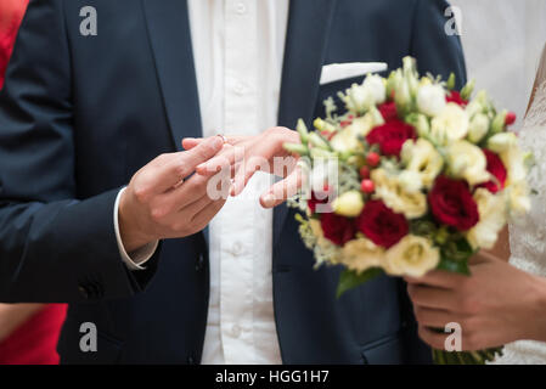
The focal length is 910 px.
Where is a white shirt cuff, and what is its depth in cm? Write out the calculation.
Position in the image: (138, 253)
Edges: (116, 198), (144, 269)
Apparent size = √((144 - 116)² + (269 - 198)²) = 76 px
Actual size ≈ 9.6 cm
Distance from the camera = focal length · actual size / apparent size = 910 · 9.6 / 76 = 114.9 cm
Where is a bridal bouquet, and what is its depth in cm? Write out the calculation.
Position in the image: (409, 181)
Edges: (299, 223), (516, 137)
Apparent size = √((516 - 299)² + (223 - 137)²) = 233 px
Actual size ≈ 23.1 cm
Distance from the camera = focal length · actual size / apparent size = 910 · 23.1 / 233 = 90.2 cm
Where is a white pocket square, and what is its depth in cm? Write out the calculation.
Position in the image: (349, 71)
Edges: (320, 77), (386, 65)
Apparent size = √((386 - 320)² + (77 - 65)²) = 67 px
Actual size ≈ 8.6 cm
Distance from the camera = focal length · actual size / apparent size = 910 · 8.6 / 67 = 116.8 cm
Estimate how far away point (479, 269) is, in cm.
99.8
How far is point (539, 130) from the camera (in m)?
1.338
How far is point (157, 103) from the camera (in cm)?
118.2
